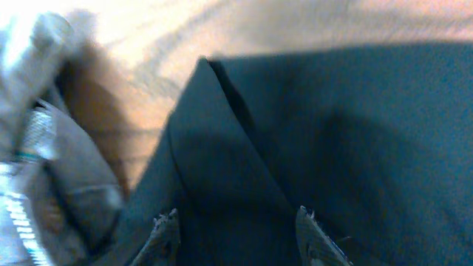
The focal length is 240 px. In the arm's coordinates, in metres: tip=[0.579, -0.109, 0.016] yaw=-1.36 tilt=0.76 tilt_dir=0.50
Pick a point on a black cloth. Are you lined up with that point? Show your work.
Black cloth: at (329, 131)
Where the gripper would land if lowered vertically: (244, 215)
Offset right in the picture ≈ 0.039 m
Offset up in the picture ≈ 0.038 m
Picture right, in the arm's axes = (cos(yaw), sin(yaw)) = (cos(-1.36), sin(-1.36)) = (0.209, -0.978)
Picture up, in the arm's axes = (-sin(yaw), cos(yaw)) = (0.978, 0.209)
Move = offset right × picture right + offset up × picture up = 0.039 × (0.209, -0.978) + 0.038 × (0.978, 0.209) = (0.045, -0.030) m
Target = tip + move = (0.579, -0.109) + (0.045, -0.030) = (0.624, -0.139) m
Distance to move = √(0.045² + (-0.030)²) = 0.054 m
Lined up (within 0.02 m)? 0.054 ≥ 0.02, so no
